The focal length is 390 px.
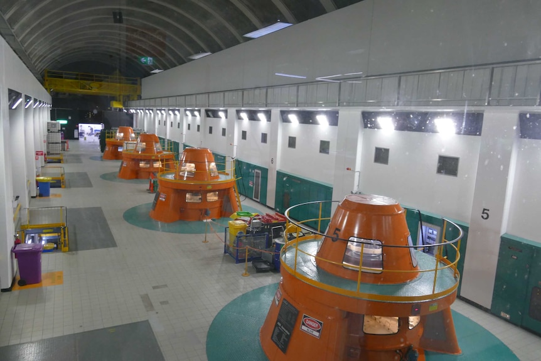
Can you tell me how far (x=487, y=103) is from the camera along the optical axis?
7910 millimetres

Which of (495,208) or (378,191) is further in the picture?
(378,191)

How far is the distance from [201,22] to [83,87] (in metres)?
23.7

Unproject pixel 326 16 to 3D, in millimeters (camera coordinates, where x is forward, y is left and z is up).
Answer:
(13375, -1882, 5550)

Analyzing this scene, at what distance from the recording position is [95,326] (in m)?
6.99

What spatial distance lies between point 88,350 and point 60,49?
34.0 metres

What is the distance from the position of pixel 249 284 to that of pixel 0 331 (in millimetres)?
4711

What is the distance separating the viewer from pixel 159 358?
618 cm

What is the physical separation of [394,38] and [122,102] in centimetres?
4127

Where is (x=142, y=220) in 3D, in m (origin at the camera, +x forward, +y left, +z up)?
(13.95, 4.53, -1.40)

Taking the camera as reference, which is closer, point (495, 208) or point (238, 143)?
point (495, 208)

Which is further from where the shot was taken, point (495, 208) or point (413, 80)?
point (413, 80)

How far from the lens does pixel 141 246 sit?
11.3 meters

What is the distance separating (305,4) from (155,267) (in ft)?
36.2

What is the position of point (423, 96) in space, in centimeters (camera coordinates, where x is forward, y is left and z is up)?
(985, -381, 210)

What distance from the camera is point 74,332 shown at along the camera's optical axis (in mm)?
6777

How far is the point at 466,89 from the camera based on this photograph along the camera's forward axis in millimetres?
8719

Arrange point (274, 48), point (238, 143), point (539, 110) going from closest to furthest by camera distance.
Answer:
point (539, 110), point (274, 48), point (238, 143)

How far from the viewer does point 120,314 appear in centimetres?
749

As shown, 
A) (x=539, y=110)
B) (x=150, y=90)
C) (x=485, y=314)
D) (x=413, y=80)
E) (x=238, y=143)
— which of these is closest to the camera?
(x=539, y=110)

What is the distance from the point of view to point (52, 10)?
20312 mm

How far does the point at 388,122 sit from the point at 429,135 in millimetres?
1400

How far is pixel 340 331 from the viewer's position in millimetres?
5586
